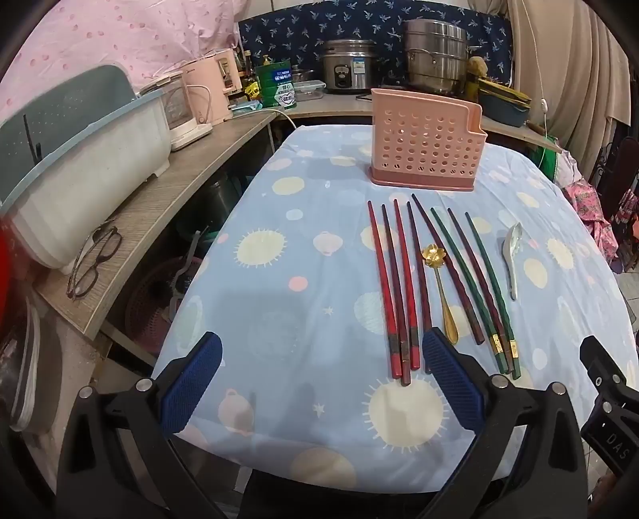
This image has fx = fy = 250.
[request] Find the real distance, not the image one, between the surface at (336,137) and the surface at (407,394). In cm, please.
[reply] 52.8 cm
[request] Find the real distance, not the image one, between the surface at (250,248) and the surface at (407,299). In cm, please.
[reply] 19.2 cm
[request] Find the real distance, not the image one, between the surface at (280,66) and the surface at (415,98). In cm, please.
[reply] 61.4 cm
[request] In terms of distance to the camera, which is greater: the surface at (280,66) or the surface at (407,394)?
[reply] the surface at (280,66)
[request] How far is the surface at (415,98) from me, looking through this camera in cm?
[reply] 25.5 cm
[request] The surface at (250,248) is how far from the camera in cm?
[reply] 29.7 cm
